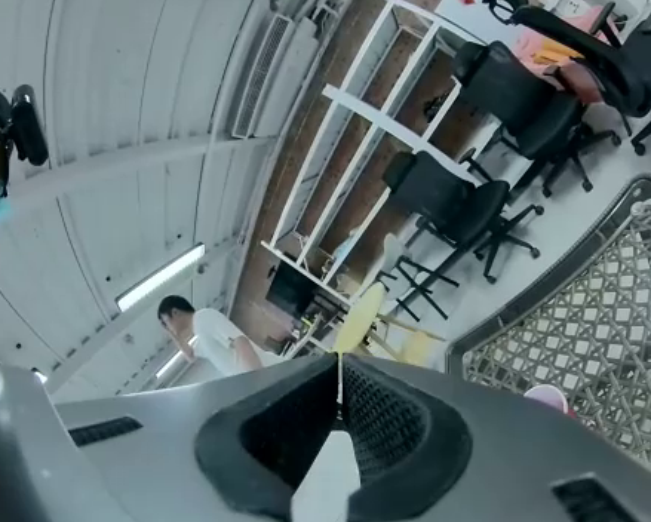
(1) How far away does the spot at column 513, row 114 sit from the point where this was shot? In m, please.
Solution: 1.01 m
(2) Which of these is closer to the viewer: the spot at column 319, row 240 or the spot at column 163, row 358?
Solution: the spot at column 319, row 240
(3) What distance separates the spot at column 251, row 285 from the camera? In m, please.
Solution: 4.25 m
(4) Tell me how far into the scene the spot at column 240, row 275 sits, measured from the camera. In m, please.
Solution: 4.22 m
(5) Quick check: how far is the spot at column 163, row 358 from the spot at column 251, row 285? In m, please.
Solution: 2.15 m
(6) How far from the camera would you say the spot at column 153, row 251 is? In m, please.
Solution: 2.17 m
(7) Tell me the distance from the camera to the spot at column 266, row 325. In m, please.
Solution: 4.76 m
